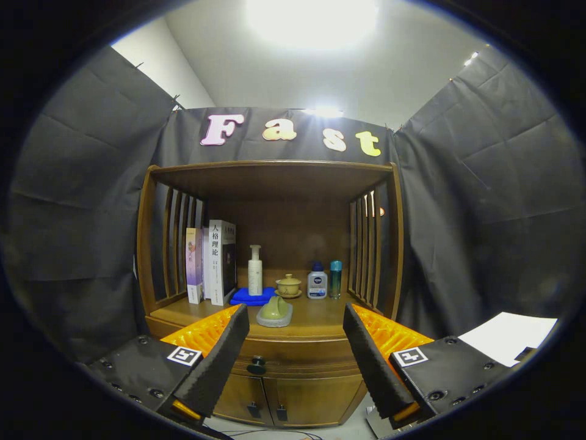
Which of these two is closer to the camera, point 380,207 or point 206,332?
point 206,332

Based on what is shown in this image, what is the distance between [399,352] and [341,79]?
10.216 ft

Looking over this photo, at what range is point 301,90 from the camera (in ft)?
7.935

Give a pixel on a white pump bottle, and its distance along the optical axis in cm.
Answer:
[255,271], 56.4 cm

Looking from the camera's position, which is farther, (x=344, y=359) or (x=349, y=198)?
(x=349, y=198)

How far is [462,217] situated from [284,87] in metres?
2.984

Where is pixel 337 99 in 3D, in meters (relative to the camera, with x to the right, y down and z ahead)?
(0.653, -2.118, 2.485)

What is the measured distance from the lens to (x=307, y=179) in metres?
0.463

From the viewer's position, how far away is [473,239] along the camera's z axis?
0.631 metres

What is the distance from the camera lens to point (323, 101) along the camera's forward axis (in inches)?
101.50

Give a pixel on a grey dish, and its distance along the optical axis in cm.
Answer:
(274, 313), 37.1 cm

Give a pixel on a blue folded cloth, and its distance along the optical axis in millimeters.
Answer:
(251, 300), 493 millimeters

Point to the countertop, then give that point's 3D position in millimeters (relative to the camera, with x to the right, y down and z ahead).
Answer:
(321, 318), at (64, 262, 412)

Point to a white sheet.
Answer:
(507, 336)

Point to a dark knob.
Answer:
[256,365]

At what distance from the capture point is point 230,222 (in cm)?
69.4

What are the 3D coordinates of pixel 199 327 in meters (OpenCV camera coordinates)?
(-0.058, 0.074, 0.096)

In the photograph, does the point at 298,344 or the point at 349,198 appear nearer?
the point at 298,344

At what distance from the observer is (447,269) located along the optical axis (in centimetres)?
73.6

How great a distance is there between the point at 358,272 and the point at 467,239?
2.129 feet

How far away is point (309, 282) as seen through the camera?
568mm

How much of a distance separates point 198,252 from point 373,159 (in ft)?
4.793

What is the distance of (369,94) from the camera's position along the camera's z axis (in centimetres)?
219.4
